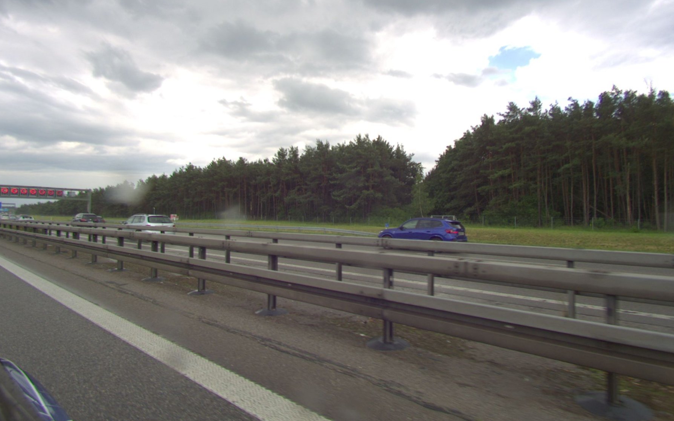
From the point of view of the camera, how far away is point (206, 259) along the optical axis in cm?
1245

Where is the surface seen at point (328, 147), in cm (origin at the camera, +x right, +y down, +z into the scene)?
(-145, -1103, 6688)

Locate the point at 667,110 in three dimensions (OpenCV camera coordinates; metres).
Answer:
(30.32, -8.99, 34.75)

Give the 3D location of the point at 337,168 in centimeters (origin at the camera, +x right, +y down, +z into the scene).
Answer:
(11, -719, 6600)

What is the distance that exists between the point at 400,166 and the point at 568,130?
1048 inches

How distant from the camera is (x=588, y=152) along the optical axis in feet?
129

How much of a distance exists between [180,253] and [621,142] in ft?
131

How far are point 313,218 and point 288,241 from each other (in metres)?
60.6

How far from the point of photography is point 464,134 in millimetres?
53415

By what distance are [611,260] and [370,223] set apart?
50.0 m

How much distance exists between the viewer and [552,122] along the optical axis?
41356 mm

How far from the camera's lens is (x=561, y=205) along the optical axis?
48557 mm

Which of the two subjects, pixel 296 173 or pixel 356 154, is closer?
pixel 356 154

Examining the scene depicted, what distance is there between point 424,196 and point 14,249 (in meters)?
45.2

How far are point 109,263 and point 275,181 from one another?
199ft

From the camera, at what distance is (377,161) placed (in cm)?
6076

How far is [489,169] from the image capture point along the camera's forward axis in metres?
54.3

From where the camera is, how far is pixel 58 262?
11.5m

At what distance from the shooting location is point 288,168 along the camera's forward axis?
68035 mm

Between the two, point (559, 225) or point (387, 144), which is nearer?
point (559, 225)

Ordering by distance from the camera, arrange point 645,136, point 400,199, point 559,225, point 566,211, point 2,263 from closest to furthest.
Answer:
point 2,263
point 645,136
point 559,225
point 566,211
point 400,199

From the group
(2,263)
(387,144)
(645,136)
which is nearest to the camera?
(2,263)

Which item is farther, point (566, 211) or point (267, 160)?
point (267, 160)
